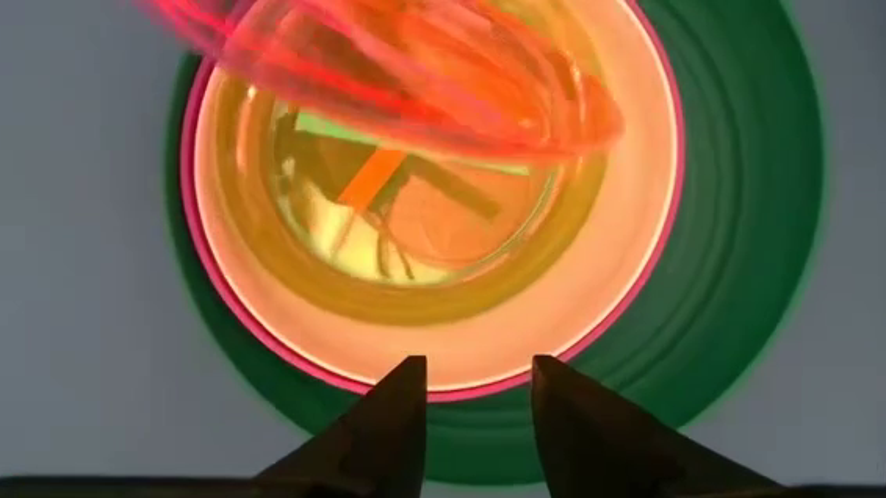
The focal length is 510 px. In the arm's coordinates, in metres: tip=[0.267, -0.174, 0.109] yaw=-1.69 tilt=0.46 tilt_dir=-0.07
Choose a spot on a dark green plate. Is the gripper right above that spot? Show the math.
Dark green plate: at (687, 337)
Where the gripper would land: (463, 361)
Error right in the image: about 0.088 m
Error up in the image: about 0.008 m
Image right, in the arm's axes = (cos(yaw), sin(yaw)) = (cos(-1.69), sin(-1.69)) = (-0.119, -0.993)
Image up, in the arm's axes = (-sin(yaw), cos(yaw)) = (0.993, -0.119)
Move = error right * image right + error up * image up = 0.088 * (-0.119, -0.993) + 0.008 * (0.993, -0.119) = (-0.003, -0.088) m
New position = tip + move = (0.267, -0.174) + (-0.003, -0.088) = (0.264, -0.262) m
Length of the move = sqrt((-0.003)^2 + (-0.088)^2) = 0.088 m
Lined up (within 0.02 m)? 0.088 >= 0.02, so no
